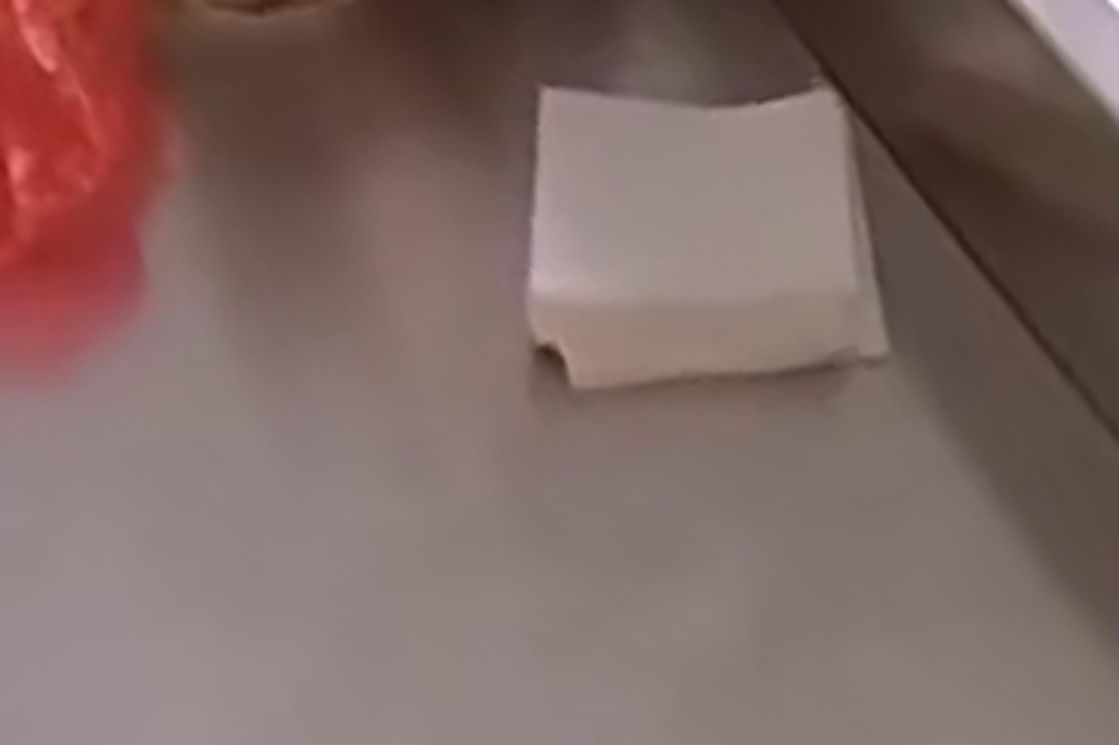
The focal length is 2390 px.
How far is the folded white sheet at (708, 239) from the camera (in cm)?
72.9
